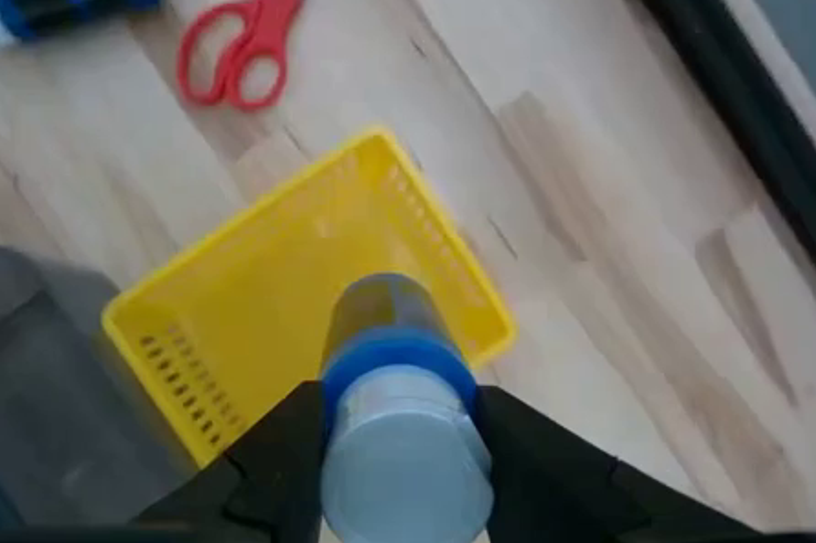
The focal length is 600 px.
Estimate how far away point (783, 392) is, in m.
0.313
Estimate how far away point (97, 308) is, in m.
0.321
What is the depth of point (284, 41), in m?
0.306
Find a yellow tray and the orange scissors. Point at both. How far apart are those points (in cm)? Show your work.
Yellow tray: at (216, 330), depth ≈ 31.6 cm
Orange scissors: at (264, 10), depth ≈ 30.3 cm
Difference in the image plane ≈ 16.6 cm
Depth difference = 31.6 − 30.3 = 1.3 cm
Straight-line distance = √(difference in the image plane² + depth difference²) = √(16.6² + 1.3²) = 16.7 cm
